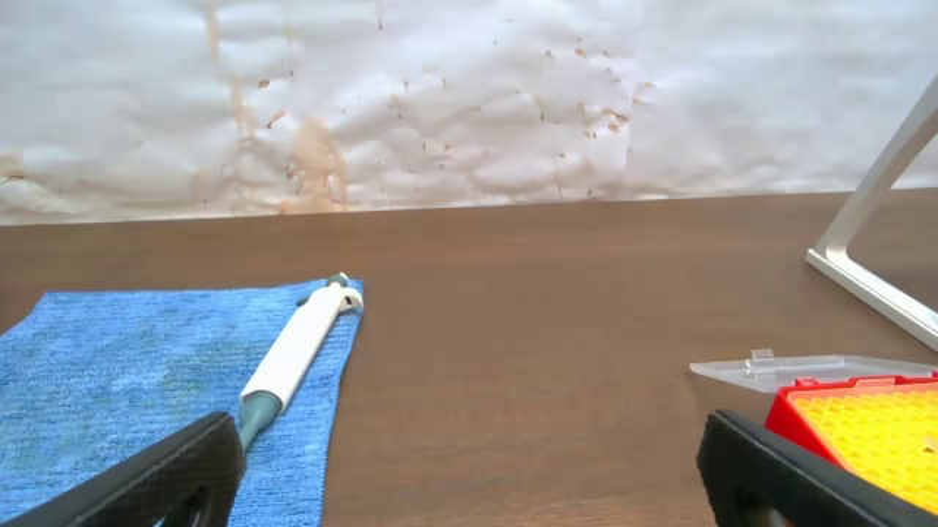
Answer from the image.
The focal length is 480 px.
What is the Euclidean distance from the gripper fingertips to the cloth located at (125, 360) in mm? Leave out the unit.
Answer:
374
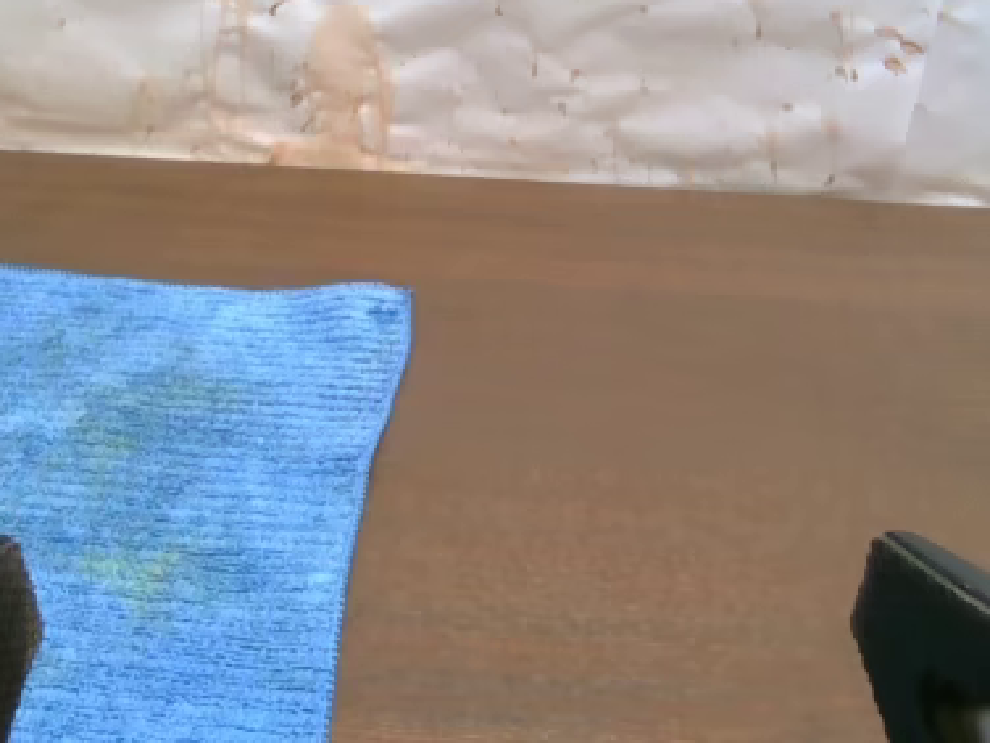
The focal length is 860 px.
What is the Euclidean distance from the gripper fingertips to the cloth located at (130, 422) in mm? Leave out the unit.
Answer:
307
